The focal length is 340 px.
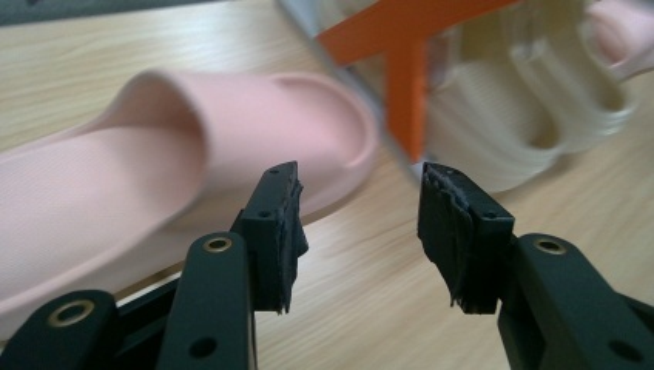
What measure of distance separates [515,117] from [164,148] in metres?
0.259

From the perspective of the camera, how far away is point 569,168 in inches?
12.64

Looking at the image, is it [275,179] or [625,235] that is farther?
[625,235]

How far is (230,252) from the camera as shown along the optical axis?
0.231 ft

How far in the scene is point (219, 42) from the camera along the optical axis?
28.2cm

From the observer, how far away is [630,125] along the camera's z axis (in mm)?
386

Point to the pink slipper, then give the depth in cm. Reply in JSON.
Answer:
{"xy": [155, 154], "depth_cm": 21.8}

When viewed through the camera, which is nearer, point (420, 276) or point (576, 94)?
point (420, 276)

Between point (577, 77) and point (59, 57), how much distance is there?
42.4 cm

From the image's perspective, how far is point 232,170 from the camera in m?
0.162

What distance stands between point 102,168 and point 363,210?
17.0cm

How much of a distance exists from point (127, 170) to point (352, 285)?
159mm

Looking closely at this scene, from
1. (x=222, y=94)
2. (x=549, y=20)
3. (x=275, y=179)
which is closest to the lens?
(x=275, y=179)

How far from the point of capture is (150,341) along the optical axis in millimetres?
63

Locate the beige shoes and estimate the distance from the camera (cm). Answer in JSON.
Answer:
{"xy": [523, 116], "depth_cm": 25.7}

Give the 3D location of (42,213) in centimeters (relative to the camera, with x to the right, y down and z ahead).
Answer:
(-15.8, 1.6, 18.4)

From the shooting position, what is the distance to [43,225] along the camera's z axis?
18.2cm

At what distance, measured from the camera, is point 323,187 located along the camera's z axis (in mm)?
206

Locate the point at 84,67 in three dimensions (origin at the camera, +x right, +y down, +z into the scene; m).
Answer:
(-0.173, -0.084, 0.236)
